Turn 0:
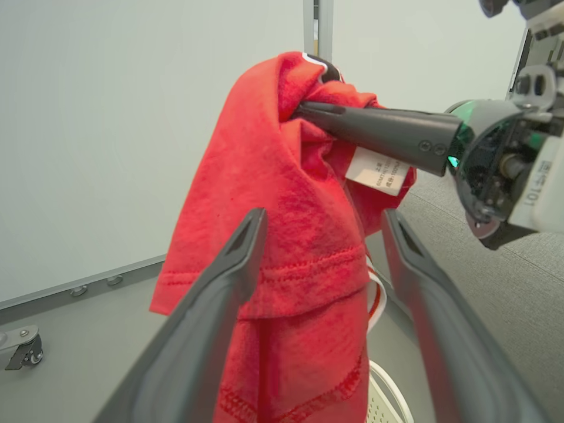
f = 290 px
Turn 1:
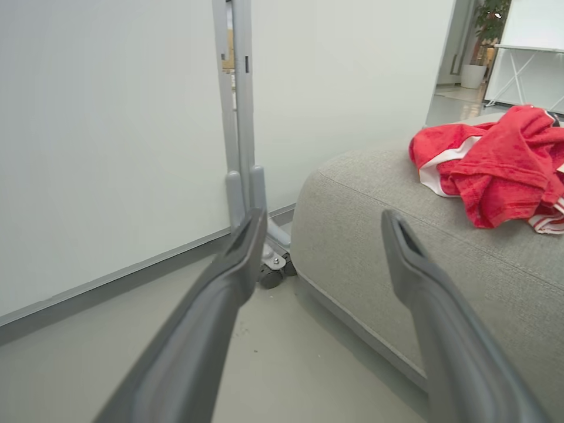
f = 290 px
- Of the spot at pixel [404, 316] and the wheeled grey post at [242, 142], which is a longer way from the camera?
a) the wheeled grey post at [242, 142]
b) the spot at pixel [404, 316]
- a
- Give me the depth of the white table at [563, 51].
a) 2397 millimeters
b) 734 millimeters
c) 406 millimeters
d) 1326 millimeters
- a
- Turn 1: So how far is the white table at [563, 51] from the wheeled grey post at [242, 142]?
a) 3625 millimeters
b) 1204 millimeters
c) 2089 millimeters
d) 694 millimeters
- a
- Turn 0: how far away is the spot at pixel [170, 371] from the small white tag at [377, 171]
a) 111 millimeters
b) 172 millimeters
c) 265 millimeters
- a
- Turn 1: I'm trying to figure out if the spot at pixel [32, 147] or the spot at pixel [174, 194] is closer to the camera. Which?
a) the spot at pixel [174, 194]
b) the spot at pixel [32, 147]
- b
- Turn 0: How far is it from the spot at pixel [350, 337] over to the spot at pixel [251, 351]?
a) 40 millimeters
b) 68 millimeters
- a
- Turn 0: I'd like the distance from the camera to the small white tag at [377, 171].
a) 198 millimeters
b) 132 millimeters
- b
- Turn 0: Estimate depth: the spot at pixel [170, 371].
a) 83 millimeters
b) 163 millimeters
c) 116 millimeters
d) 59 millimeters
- d
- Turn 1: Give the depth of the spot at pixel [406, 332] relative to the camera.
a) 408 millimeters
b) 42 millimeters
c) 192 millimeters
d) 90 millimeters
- a
